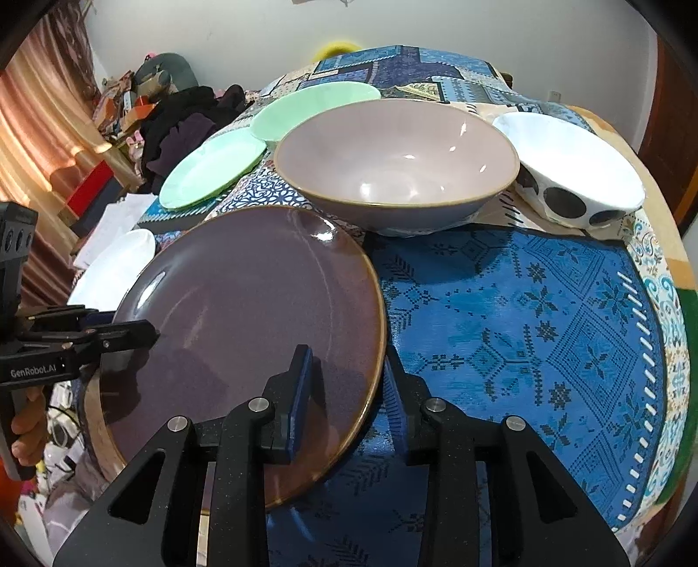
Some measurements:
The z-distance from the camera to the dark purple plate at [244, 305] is 15.1 cm.
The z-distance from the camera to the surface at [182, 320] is 15.6 cm.
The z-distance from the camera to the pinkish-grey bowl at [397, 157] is 19.8 cm.
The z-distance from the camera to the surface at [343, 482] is 8.9 cm.
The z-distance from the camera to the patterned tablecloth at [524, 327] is 11.2 cm.
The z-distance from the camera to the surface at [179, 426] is 6.0 cm.
